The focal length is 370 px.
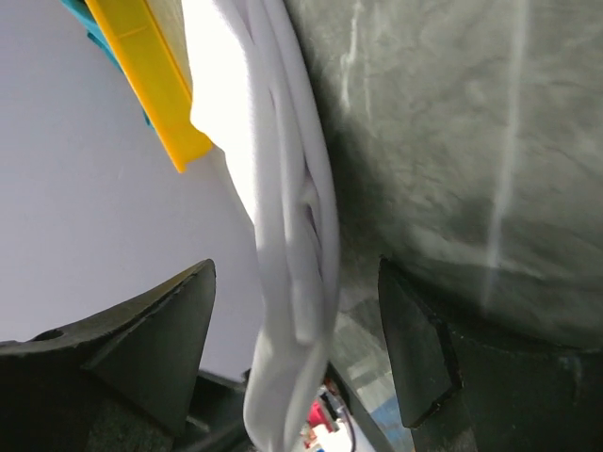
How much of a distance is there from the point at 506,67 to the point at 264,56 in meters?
0.081

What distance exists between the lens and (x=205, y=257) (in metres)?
0.809

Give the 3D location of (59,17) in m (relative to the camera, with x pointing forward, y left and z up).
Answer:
(0.639, 0.434, 0.360)

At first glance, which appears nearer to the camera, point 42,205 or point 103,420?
point 103,420

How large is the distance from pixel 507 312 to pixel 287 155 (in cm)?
7.8

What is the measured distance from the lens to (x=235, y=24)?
118mm

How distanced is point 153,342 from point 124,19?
1.600ft

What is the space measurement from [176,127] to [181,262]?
36.8 cm

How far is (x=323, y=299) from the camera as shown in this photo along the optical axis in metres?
0.142

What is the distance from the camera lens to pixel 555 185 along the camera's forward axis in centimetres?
6.2

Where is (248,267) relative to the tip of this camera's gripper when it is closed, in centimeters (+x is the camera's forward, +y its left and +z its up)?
(69.7, 13.3, -8.2)

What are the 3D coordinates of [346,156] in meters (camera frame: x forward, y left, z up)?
(0.135, -0.014, 0.024)

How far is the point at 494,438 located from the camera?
62 mm

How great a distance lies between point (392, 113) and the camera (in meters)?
0.095

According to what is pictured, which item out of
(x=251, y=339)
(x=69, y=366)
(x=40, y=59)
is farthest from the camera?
(x=251, y=339)

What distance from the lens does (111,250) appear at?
0.744m

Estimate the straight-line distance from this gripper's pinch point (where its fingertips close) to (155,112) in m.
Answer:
0.430

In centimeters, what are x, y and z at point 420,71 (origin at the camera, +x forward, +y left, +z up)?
(7.8, -2.4, 3.3)

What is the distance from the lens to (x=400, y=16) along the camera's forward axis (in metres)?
0.076

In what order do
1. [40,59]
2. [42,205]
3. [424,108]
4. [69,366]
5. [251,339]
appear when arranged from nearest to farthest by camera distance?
1. [69,366]
2. [424,108]
3. [40,59]
4. [42,205]
5. [251,339]

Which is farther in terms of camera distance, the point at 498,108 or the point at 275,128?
the point at 275,128

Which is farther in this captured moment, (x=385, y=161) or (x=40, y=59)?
(x=40, y=59)

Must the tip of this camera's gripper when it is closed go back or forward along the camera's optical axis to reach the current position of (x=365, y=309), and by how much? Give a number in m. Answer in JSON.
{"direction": "forward", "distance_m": 0.065}

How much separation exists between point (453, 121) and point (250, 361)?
3.001ft

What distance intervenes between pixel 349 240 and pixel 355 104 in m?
0.083

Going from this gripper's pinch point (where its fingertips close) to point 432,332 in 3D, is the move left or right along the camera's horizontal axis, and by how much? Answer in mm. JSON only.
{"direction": "right", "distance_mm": 33}

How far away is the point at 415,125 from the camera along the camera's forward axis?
0.291 ft
